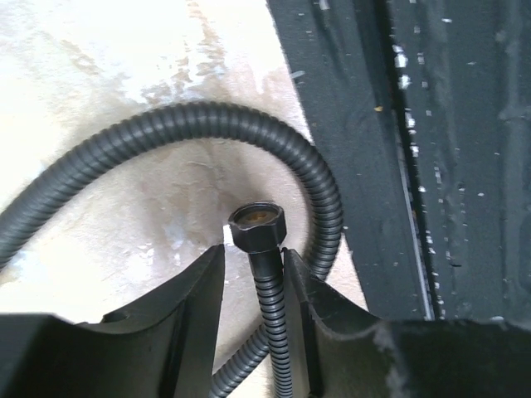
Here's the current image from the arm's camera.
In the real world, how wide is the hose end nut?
0.9 in
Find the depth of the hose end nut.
5.2 in
